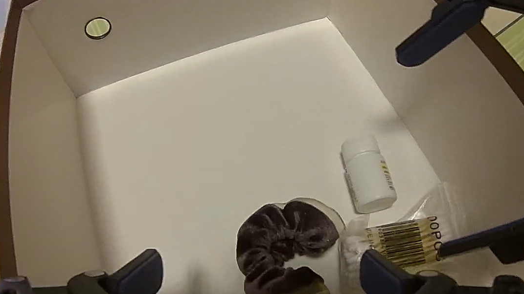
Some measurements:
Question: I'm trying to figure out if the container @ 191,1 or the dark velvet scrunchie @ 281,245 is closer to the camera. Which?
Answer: The dark velvet scrunchie is closer to the camera.

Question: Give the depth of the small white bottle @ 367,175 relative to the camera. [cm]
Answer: 22.0 cm or so.

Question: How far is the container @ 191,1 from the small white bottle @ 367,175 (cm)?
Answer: It's about 17.5 cm.

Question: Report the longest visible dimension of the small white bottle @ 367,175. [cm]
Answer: I make the small white bottle @ 367,175 about 5.2 cm.

